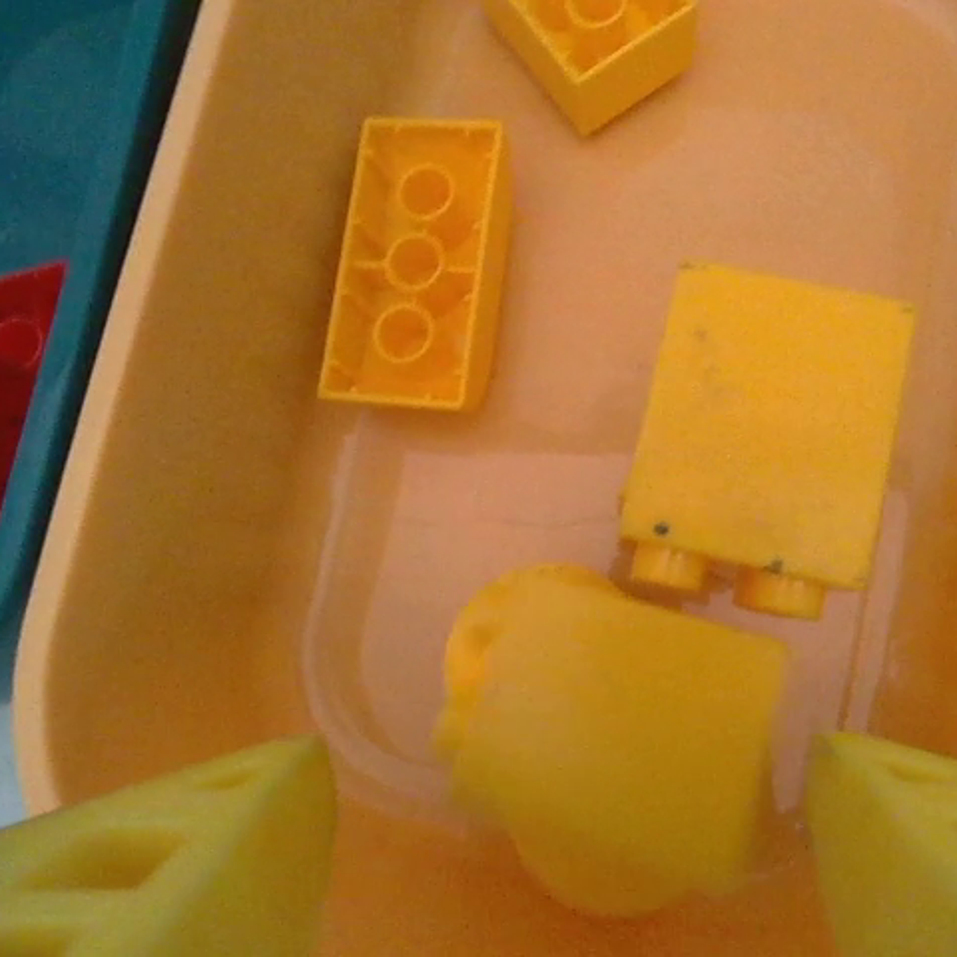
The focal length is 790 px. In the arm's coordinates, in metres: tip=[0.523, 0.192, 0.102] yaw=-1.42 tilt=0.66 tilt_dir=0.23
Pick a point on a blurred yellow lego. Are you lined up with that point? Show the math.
Blurred yellow lego: pixel (605, 768)
Going straight down, the gripper lands at: (575, 754)
Error right in the image ~ 0.004 m
Error up in the image ~ -0.002 m
Image right, in the arm's axes = (cos(yaw), sin(yaw)) = (cos(-1.42), sin(-1.42)) = (0.150, -0.989)
Image up, in the arm's axes = (-sin(yaw), cos(yaw)) = (0.989, 0.150)
Move = error right * image right + error up * image up = 0.004 * (0.150, -0.989) + (-0.002) * (0.989, 0.150) = (-0.001, -0.004) m
Target = tip + move = (0.523, 0.192) + (-0.001, -0.004) = (0.522, 0.188) m
Length of the move = sqrt((-0.001)**2 + (-0.004)**2) = 0.004 m
Lined up (within 0.02 m)? 0.004 < 0.02, so yes
